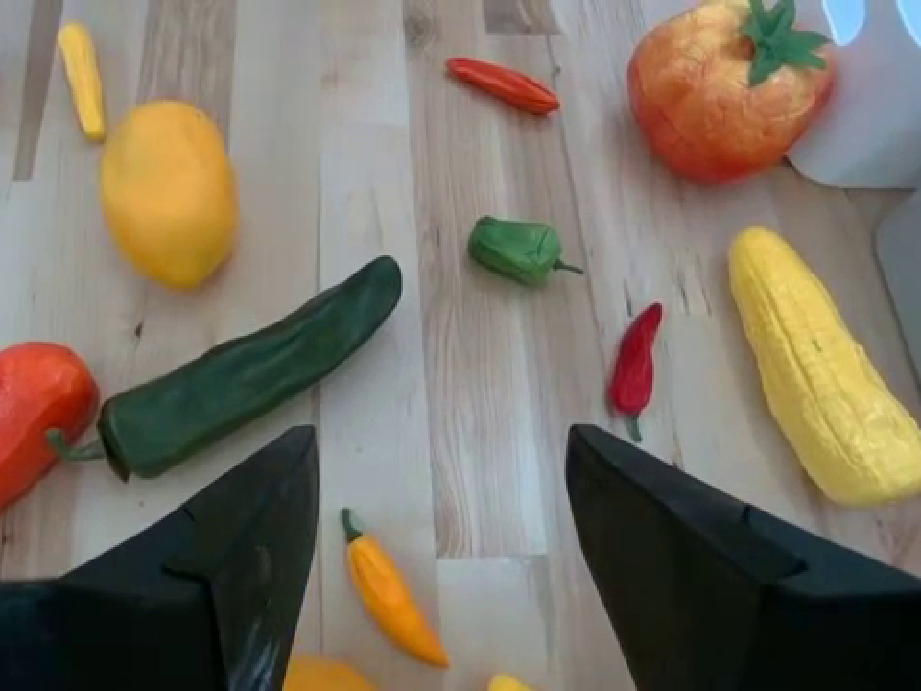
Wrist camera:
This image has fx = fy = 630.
Query: Direction check: does moving the dark green cucumber near x=248, y=369 to the small green pepper near x=519, y=248 mean going left or right in the image?
a: right
b: left
Result: a
Query: where is the small orange chili near x=386, y=586 relative to the small green pepper near x=519, y=248 in camera left/right, up/down, forward/back terms?
a: right by 56 mm, up by 127 mm, back by 39 mm
b: left by 56 mm, up by 127 mm, back by 39 mm
c: left by 56 mm, down by 127 mm, back by 39 mm
d: right by 56 mm, down by 127 mm, back by 39 mm
Result: c
Query: Which is it in the photo: is the dark green cucumber near x=248, y=369 up or down from the small orange chili near x=386, y=586?
a: up
b: down
Result: a
